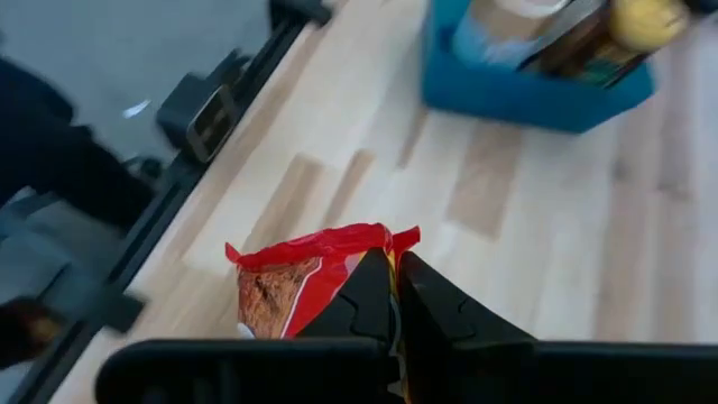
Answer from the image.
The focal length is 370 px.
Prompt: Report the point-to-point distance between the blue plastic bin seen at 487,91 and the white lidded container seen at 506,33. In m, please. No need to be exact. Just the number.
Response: 0.05

